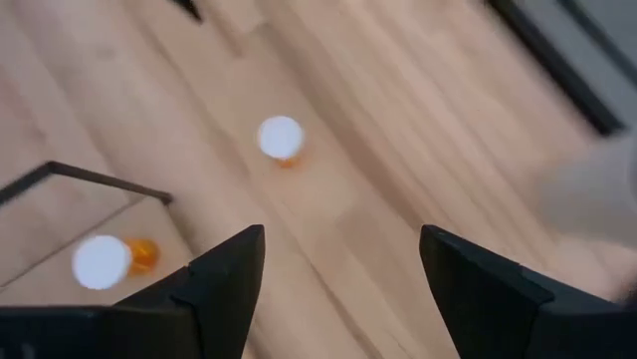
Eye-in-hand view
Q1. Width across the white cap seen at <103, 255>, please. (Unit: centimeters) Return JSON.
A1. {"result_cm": 4.6}

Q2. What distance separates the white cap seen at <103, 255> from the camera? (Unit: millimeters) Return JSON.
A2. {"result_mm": 272}

